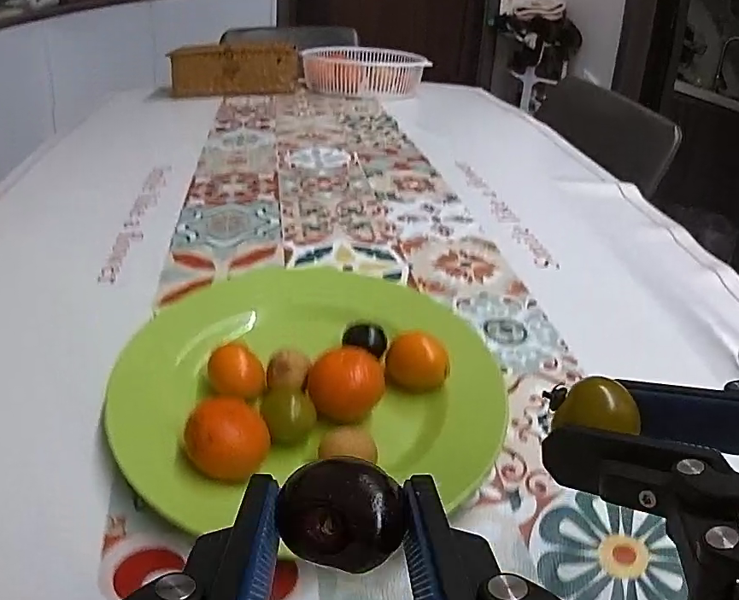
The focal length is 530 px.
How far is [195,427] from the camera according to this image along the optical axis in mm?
219

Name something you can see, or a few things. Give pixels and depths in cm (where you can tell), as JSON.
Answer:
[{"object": "tan woven box", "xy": [233, 69], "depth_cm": 92.7}, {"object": "round lime-green plate", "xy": [466, 426], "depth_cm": 25.9}, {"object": "green fruit", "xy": [289, 415], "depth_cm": 24.5}, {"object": "white mesh basket", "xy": [366, 72]}, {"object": "round dark purple plum", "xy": [343, 517], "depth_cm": 10.2}, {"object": "patterned floral table runner", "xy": [620, 558], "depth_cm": 21.1}]

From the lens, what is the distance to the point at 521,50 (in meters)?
1.985

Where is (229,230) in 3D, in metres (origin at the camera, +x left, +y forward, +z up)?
(0.124, 0.456, 0.063)

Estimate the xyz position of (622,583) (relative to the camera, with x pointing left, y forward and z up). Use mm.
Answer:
(-122, 200, -129)

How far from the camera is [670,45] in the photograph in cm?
156.7

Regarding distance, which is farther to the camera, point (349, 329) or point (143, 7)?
point (143, 7)

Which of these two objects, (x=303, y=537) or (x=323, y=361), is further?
(x=323, y=361)

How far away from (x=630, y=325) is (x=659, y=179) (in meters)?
0.385

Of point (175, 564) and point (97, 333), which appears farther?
point (97, 333)

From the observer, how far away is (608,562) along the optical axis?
210 mm

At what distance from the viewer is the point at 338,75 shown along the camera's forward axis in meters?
0.946

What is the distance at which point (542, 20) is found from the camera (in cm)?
186.9

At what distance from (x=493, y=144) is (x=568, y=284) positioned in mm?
403

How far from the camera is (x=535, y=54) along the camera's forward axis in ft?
6.325

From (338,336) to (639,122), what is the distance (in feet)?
2.112

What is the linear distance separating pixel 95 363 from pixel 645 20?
202.9cm

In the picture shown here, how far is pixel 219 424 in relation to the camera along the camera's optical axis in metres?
0.220
